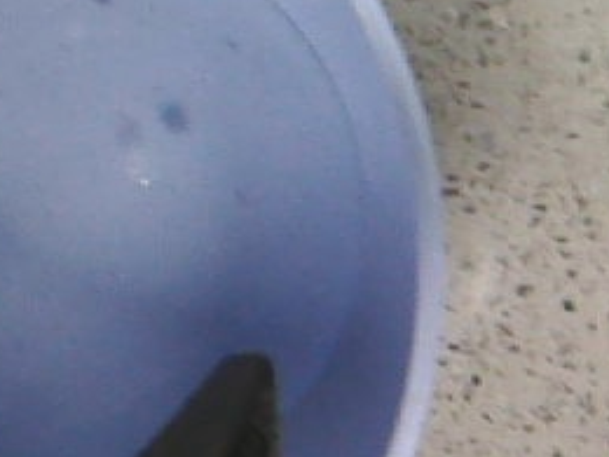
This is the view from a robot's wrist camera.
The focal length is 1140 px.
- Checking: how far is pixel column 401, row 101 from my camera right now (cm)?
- 14.6 cm.
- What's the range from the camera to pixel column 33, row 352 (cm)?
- 22.9 cm.
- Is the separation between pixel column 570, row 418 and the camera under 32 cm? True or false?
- True.
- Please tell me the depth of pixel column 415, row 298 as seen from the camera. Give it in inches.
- 5.9 in.
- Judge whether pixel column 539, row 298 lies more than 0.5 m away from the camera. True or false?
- False.
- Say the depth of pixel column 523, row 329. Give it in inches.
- 8.5 in.
